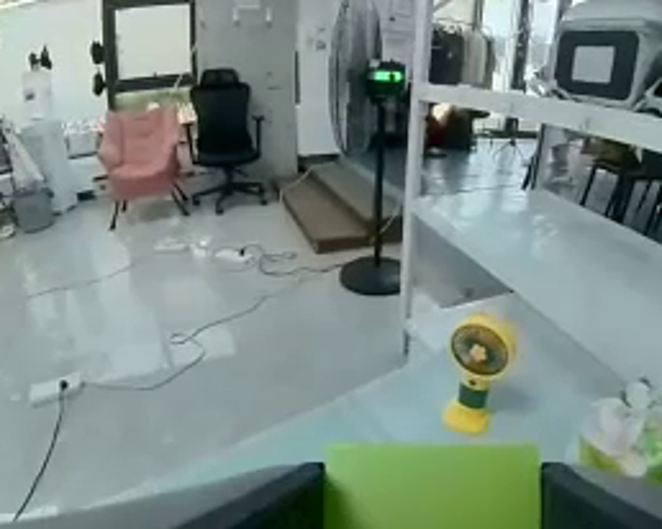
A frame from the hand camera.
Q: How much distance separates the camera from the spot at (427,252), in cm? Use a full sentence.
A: Measured from the camera, the spot at (427,252) is 244.7 centimeters away.
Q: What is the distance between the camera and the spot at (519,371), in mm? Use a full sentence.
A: From the lens, the spot at (519,371) is about 508 millimeters away.
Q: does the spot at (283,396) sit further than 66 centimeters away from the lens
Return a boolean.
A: True
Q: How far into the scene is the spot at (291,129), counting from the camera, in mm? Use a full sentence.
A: Along the camera's viewing axis, the spot at (291,129) is 3796 millimeters out.
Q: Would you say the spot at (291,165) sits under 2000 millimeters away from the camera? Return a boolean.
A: False
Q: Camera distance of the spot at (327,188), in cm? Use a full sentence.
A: From the lens, the spot at (327,188) is about 328.1 centimeters away.
